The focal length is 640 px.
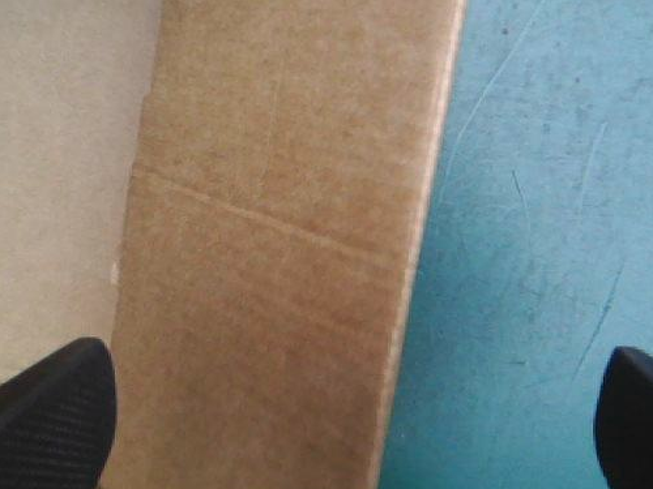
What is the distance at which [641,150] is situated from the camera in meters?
0.228

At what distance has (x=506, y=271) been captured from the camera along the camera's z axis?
0.775 ft

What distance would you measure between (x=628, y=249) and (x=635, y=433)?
140 millimetres

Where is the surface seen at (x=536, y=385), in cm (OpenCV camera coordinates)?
(7.7, 5.2, 23.8)

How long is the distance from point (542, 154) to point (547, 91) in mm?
23

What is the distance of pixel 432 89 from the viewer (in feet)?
0.371

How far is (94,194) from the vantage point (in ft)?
0.809

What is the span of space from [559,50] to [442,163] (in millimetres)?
58

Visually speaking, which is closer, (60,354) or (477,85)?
(60,354)

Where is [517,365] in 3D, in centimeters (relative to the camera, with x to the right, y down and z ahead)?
(7.1, 4.5, 23.8)

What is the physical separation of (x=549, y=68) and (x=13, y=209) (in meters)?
0.206

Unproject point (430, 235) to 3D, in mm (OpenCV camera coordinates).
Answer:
(39, -3, 238)

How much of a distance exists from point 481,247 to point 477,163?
0.101ft

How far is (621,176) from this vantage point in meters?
0.229

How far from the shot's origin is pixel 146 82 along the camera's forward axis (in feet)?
0.790

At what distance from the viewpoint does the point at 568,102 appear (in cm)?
22.9

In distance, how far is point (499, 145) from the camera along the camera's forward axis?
0.233m

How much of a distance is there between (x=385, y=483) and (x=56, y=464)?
166 mm

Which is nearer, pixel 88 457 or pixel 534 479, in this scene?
pixel 88 457

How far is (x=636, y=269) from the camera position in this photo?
23.1 cm

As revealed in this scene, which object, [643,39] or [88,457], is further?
[643,39]
